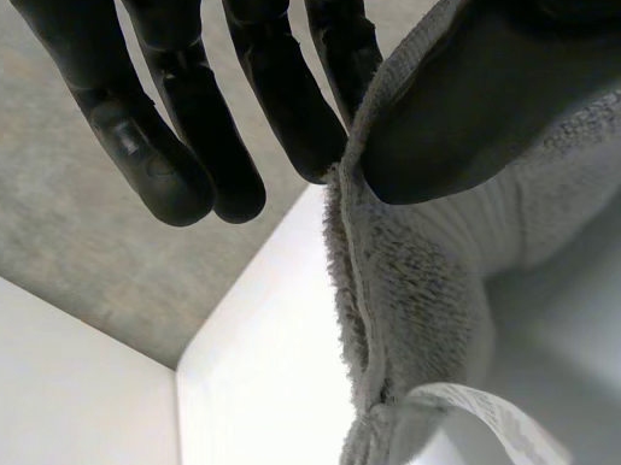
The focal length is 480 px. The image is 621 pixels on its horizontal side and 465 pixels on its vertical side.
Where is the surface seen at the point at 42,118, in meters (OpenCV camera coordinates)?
(-0.376, -0.161, 0.661)

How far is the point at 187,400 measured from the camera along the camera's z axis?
0.66m

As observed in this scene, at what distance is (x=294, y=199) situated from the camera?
79.7cm

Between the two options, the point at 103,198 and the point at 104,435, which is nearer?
the point at 104,435

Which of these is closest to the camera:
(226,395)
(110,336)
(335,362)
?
(335,362)

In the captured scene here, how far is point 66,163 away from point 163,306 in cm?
26.5

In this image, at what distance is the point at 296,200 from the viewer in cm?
79.8

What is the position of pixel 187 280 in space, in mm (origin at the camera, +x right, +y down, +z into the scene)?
(-201, 78, 778)

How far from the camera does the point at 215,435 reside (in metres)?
0.55

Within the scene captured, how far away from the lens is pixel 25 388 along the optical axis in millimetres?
531

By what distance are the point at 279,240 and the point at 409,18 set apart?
43.2 cm

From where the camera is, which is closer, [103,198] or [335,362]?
[335,362]

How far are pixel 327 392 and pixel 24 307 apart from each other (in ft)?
1.58

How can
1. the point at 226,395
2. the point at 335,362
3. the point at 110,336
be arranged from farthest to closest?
the point at 110,336 > the point at 226,395 > the point at 335,362

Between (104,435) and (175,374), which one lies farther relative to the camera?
(175,374)

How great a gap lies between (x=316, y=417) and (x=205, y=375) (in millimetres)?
294

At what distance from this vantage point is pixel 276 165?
2.555 feet

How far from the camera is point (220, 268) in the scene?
31.10 inches

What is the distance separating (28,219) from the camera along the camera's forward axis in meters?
0.68

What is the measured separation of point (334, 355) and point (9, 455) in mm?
321

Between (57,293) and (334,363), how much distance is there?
49.5 centimetres

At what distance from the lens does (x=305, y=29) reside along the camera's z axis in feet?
2.42

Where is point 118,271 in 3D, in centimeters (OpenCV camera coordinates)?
(-30.0, 6.1, 74.1)
